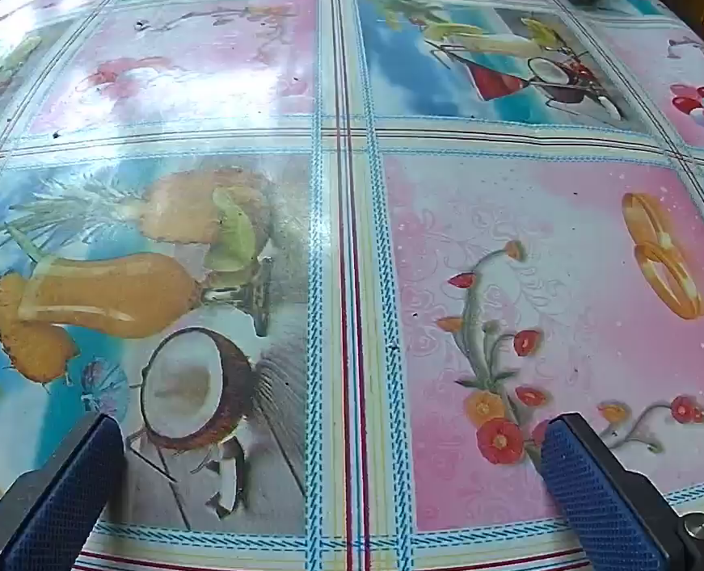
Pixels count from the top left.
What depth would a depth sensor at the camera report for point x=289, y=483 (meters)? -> 0.107 metres
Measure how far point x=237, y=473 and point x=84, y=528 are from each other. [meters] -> 0.038 metres
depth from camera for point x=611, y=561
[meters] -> 0.074 metres
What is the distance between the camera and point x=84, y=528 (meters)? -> 0.082 metres
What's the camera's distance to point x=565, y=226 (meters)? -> 0.156 metres
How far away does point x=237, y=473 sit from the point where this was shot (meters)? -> 0.108 metres
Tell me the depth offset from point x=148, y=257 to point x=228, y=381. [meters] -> -0.021 metres
